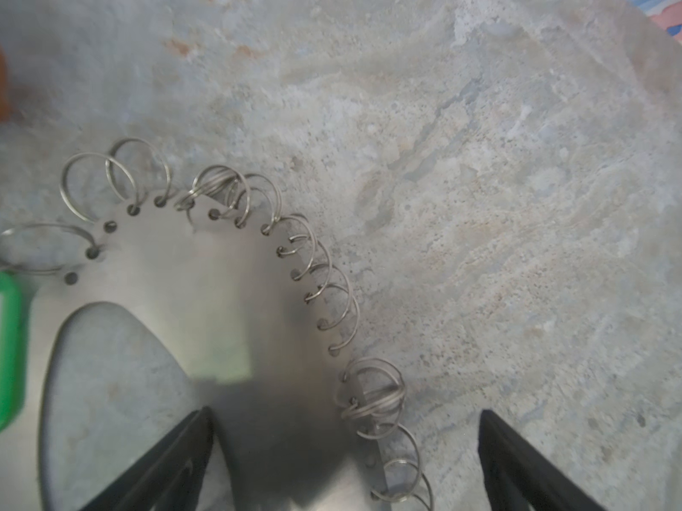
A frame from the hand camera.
Question: Give me the range from the camera to the spot at pixel 318,142. Give it in millimetres. Number only.
Answer: 123

Question: Guess how far the spot at pixel 281,64 is from the lens. Give it in millimetres. Number only.
Answer: 126

Question: how far between the spot at pixel 632,145 and the spot at pixel 579,402
Give it in millimetres. Number only.
Answer: 142

Question: In three-dimensional space, how far apart are the spot at pixel 443,325 and the spot at pixel 318,142 (millimetres)? Number only.
Answer: 91

Question: Pick the nearer of the spot at pixel 443,325 and the spot at pixel 632,145.
Answer: spot at pixel 443,325

Question: What depth does the camera see the spot at pixel 356,166 at (millimetres)? Number only.
Answer: 125

